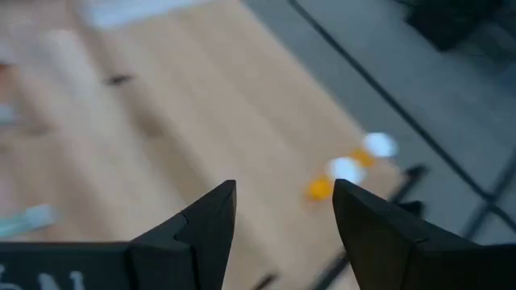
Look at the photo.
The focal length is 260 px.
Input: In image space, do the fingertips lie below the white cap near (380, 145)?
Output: Yes.
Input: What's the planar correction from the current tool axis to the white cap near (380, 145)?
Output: Right by 10.4 cm, down by 3.0 cm.
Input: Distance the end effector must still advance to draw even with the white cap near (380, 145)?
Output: 13.8 cm.
